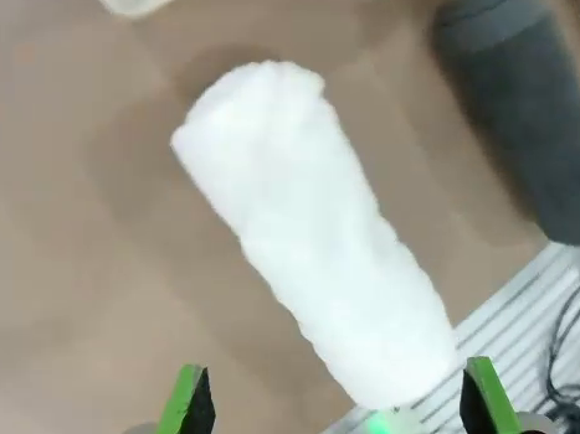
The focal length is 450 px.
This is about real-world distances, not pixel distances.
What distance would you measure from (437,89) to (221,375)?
24.9 centimetres

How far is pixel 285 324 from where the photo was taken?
29.8cm

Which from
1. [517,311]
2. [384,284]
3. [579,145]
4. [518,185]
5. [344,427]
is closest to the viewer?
[384,284]

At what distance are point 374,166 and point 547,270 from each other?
376 mm

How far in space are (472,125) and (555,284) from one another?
35.2 cm

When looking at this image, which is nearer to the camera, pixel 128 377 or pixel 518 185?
pixel 128 377

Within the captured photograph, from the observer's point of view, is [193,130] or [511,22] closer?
[193,130]

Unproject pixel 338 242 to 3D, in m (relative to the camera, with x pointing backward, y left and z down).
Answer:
(-0.221, -0.024, 0.012)

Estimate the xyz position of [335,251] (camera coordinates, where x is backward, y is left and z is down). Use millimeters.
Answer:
(-221, -23, 17)

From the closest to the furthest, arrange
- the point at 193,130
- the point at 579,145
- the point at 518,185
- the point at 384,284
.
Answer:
the point at 193,130 → the point at 384,284 → the point at 579,145 → the point at 518,185

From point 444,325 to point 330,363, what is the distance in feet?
0.238

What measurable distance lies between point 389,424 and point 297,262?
1.205 feet

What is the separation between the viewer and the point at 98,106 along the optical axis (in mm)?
252

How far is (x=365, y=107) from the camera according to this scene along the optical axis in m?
0.290

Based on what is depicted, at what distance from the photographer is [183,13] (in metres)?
0.255

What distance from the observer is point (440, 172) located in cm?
30.9

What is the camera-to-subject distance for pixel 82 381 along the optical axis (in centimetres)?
27.0

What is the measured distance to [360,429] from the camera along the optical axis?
478 millimetres

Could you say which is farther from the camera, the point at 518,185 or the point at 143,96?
the point at 518,185

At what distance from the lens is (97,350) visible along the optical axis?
270 millimetres

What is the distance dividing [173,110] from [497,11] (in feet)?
0.673

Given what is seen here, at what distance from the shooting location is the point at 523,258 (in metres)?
0.337

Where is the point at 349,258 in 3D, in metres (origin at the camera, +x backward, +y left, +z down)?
(-0.223, -0.030, 0.021)
